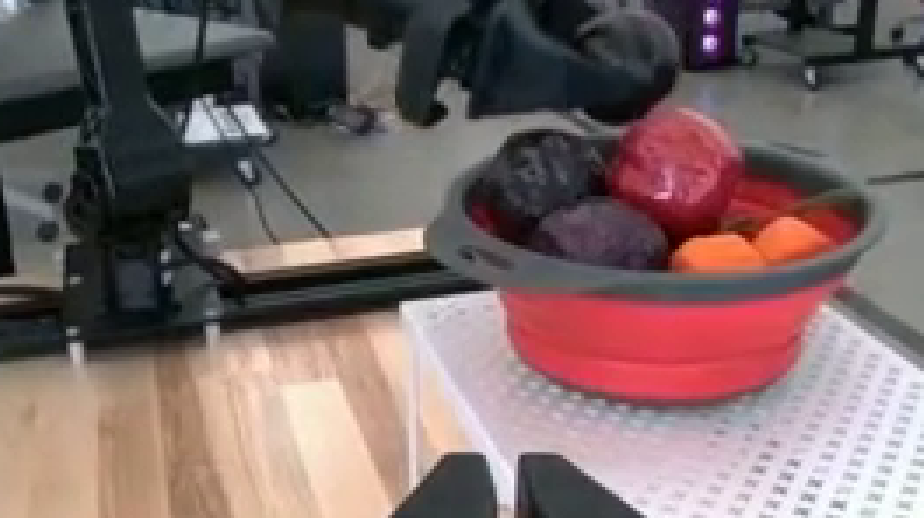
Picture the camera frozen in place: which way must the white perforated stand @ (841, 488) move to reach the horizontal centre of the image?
Left

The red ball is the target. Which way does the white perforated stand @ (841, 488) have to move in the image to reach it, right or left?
Left

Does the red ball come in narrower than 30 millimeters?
No

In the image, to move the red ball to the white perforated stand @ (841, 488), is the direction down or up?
Down

